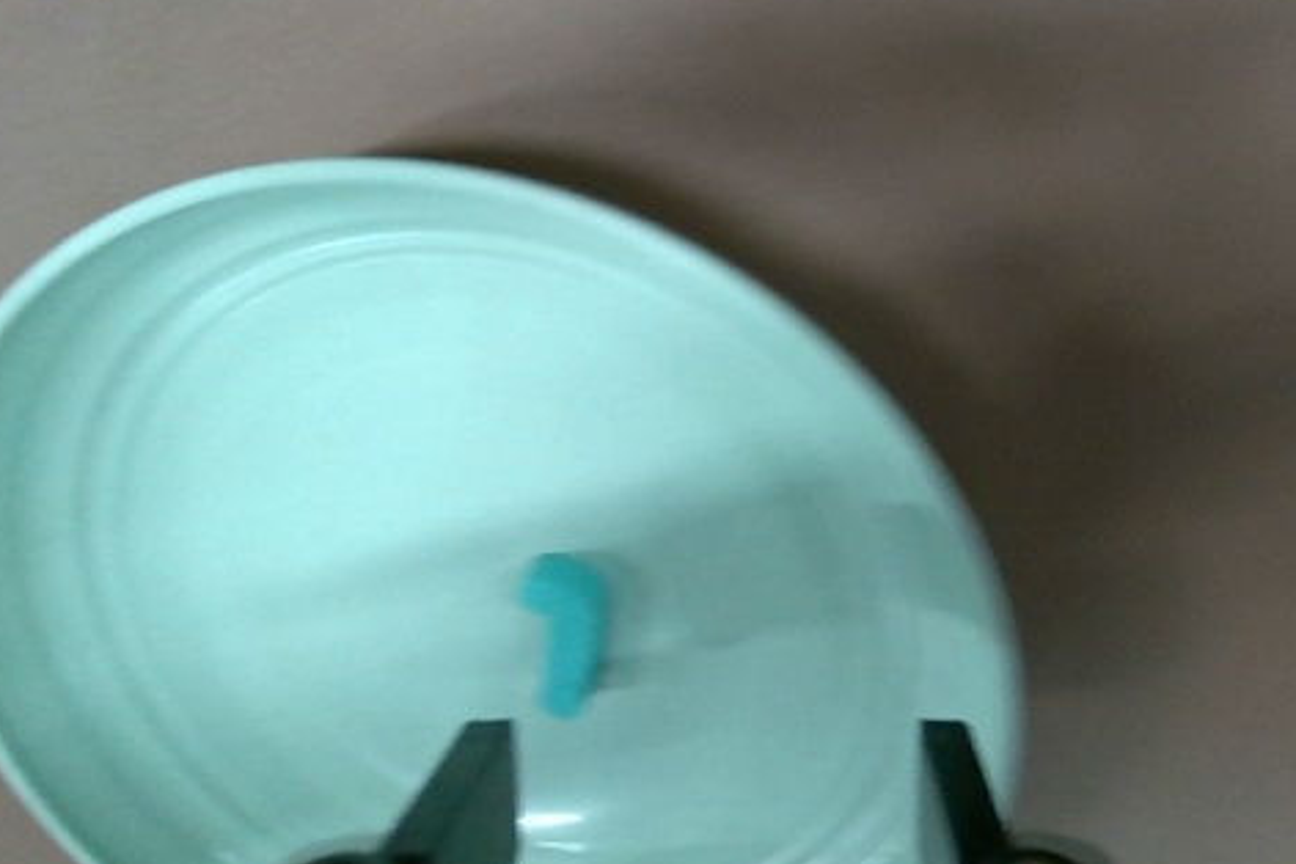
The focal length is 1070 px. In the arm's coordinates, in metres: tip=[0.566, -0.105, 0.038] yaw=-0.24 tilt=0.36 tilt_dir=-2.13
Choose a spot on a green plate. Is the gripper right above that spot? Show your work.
Green plate: pixel (257, 452)
Spot straight below the gripper: (748, 618)
Error right in the image ≈ -0.091 m
Error up in the image ≈ 0.030 m
Image right, in the arm's axes = (cos(yaw), sin(yaw)) = (cos(-0.24), sin(-0.24)) = (0.971, -0.238)
Image up, in the arm's axes = (-sin(yaw), cos(yaw)) = (0.238, 0.971)
Move = error right * image right + error up * image up = -0.091 * (0.971, -0.238) + 0.030 * (0.238, 0.971) = (-0.081, 0.051) m
Goal = tip + move = (0.566, -0.105) + (-0.081, 0.051) = (0.485, -0.054) m
Distance to move = sqrt((-0.081)^2 + 0.051^2) = 0.096 m
Lined up (within 0.02 m)? 0.096 >= 0.02, so no
